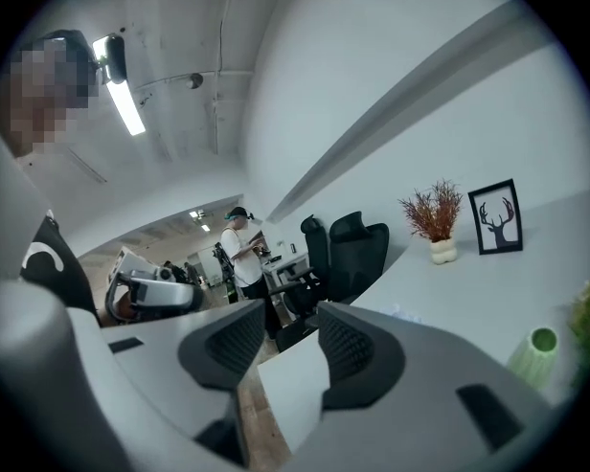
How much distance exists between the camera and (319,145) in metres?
0.928

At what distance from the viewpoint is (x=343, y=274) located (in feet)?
3.157

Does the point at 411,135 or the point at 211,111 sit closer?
the point at 411,135

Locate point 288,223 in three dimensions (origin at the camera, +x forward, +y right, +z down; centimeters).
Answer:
(215.4, -9.4, -18.7)

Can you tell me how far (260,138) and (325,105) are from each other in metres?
1.149

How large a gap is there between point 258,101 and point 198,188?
1.732 meters

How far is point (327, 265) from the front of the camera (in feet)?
4.487

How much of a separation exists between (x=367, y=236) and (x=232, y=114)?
2.454m

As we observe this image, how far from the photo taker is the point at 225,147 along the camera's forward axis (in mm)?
2358

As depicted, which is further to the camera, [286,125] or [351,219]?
[286,125]

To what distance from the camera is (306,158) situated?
109.3cm

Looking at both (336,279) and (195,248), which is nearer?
(336,279)

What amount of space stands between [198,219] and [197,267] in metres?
1.396

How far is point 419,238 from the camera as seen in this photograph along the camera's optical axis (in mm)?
645

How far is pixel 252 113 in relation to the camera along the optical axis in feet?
5.033

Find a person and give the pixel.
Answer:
(244, 256)

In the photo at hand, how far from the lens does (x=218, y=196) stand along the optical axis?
237.3 cm

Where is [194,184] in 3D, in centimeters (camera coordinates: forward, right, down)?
(218.7, -178.4, -91.7)
